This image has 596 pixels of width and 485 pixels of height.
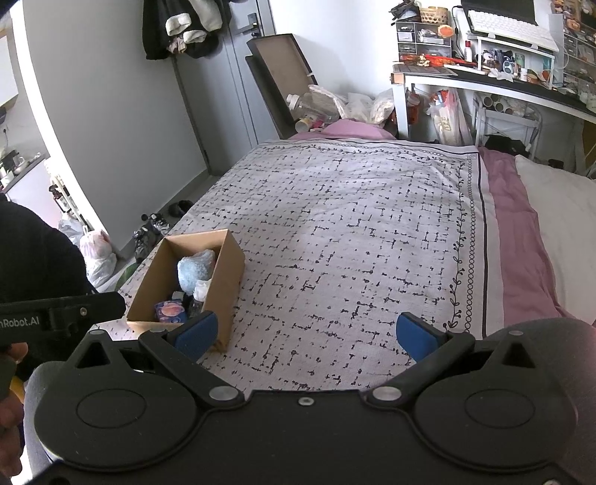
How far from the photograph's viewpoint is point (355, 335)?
14.73 inches

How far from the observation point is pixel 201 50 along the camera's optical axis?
1.169 m

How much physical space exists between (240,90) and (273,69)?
0.533 metres

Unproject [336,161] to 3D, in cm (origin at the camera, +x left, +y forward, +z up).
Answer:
(-8.7, 76.4, 24.0)

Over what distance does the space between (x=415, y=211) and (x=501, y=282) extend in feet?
0.753

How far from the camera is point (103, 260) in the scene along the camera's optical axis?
4.077ft

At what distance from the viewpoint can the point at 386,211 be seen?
21.75 inches

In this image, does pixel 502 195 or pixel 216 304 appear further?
pixel 502 195

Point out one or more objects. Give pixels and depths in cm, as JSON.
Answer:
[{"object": "box", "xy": [224, 282], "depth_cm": 43.1}]

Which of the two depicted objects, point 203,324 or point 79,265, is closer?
point 203,324

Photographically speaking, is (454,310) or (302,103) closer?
(454,310)

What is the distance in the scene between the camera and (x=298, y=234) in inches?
22.04

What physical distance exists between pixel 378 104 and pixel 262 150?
1.532 ft

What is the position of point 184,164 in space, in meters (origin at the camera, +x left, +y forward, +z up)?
(0.824, 1.708, 0.555)

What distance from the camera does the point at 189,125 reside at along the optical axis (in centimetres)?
165.8

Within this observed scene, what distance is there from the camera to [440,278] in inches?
16.43

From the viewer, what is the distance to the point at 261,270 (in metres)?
0.519

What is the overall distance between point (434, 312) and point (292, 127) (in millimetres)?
941
